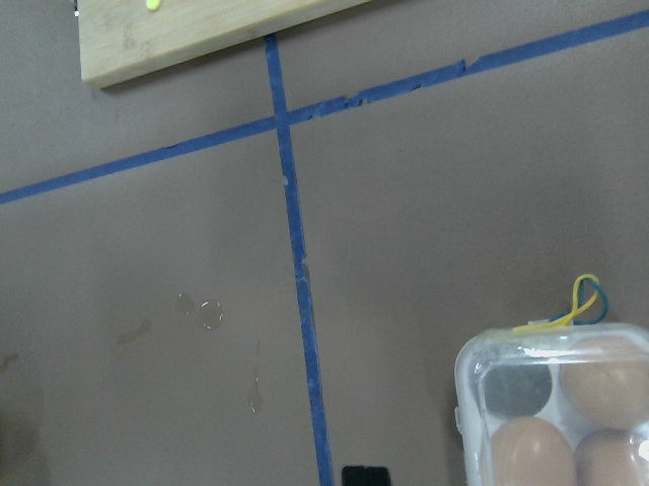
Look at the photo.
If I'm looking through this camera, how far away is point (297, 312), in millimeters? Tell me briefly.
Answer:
Relative to the camera, point (297, 312) sits at a depth of 341 mm.
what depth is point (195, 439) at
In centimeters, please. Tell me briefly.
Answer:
Seen from the camera, point (195, 439) lies at a depth of 36.1 cm.
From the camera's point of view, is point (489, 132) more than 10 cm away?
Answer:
Yes.
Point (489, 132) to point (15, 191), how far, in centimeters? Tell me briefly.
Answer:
Point (489, 132) and point (15, 191) sit about 42.5 cm from each other.
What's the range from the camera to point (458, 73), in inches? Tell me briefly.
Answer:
Measured from the camera, point (458, 73) is 12.5 in away.
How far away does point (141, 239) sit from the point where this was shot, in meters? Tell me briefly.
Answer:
The range from the camera to point (141, 239) is 0.392 m.
